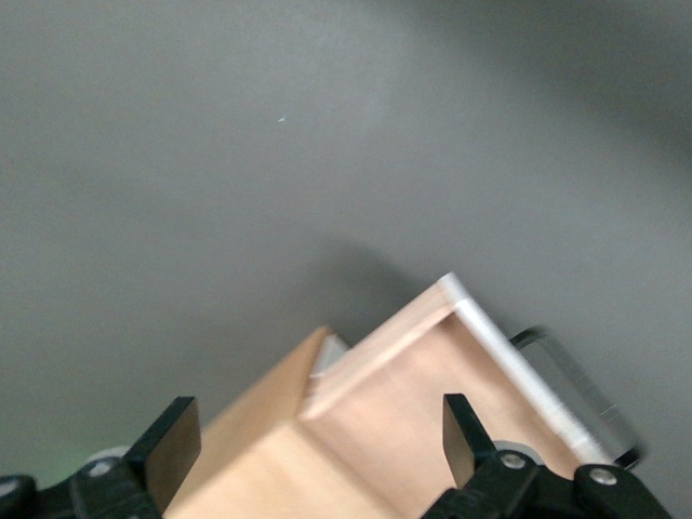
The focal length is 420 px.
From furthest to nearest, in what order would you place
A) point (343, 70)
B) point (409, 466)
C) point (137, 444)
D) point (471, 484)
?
point (343, 70), point (409, 466), point (137, 444), point (471, 484)

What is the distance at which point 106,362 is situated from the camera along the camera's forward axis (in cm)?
58.5

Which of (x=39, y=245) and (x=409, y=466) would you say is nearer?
(x=409, y=466)

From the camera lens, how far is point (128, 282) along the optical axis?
550 millimetres

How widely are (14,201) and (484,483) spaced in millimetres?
654

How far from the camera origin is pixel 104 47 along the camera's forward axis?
47.7cm

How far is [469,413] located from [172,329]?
0.511 meters

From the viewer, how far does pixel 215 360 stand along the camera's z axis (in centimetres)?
56.6

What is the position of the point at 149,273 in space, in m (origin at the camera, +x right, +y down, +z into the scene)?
(-0.260, 0.012, 0.544)

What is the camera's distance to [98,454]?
628 millimetres

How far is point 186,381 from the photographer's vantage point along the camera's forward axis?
0.579m

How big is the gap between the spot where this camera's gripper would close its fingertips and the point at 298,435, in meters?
0.190

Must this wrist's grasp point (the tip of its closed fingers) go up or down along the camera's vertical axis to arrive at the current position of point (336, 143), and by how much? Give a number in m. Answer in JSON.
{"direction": "up", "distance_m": 0.200}

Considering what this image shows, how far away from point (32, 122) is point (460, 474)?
615 millimetres

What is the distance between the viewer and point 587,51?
1.413ft

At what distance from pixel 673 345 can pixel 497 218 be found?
26.4 cm

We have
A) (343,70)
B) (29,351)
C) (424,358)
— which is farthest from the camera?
(29,351)

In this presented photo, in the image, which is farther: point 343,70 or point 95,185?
point 95,185

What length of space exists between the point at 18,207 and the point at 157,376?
0.285 metres

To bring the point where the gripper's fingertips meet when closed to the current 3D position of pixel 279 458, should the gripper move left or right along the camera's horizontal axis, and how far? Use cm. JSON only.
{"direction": "left", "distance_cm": 4.7}

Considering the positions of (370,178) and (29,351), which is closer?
(370,178)

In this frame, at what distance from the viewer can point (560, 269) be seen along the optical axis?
489mm

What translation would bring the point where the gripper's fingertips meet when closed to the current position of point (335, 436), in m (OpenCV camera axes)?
(-0.002, 0.095, 0.218)

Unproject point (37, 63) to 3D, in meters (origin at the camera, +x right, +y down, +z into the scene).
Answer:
(-0.367, -0.236, 0.490)

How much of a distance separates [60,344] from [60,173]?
0.240m

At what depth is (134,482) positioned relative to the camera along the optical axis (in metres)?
0.099

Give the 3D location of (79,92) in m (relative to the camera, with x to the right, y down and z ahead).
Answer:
(-0.321, -0.204, 0.494)
